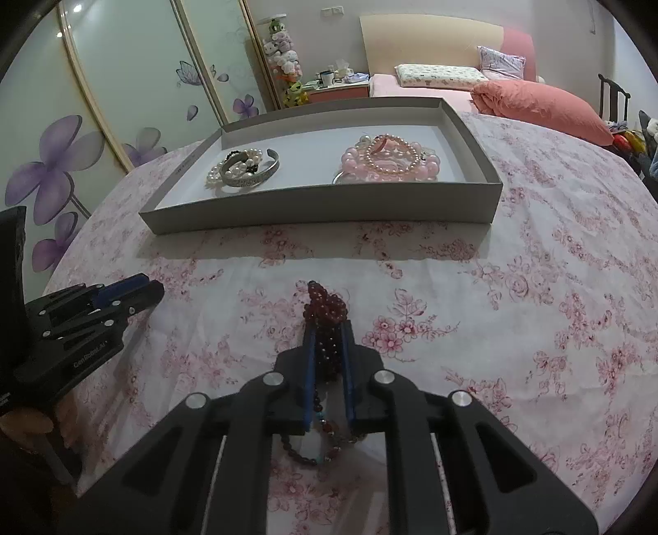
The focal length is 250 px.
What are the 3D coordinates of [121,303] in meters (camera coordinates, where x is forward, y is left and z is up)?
(0.130, 0.142, -0.024)

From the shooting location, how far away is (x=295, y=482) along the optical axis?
0.086 metres

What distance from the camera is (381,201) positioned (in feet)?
0.516

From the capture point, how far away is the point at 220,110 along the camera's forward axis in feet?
4.203

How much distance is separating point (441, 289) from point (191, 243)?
209mm

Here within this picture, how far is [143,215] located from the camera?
0.210 metres

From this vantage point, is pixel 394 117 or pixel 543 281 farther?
pixel 394 117

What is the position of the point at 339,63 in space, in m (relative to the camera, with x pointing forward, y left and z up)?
(1.572, -0.099, 1.677)

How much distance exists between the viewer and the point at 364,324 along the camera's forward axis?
13.1 centimetres

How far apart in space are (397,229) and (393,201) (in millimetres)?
21

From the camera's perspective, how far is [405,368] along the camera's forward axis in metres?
0.112

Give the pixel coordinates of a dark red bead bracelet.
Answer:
[325, 307]

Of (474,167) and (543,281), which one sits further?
(474,167)

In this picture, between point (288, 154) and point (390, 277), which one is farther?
point (288, 154)

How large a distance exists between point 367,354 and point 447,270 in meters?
0.079

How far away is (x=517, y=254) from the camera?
13.4cm

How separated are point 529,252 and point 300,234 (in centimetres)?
16.7

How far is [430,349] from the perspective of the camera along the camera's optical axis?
4.54 inches
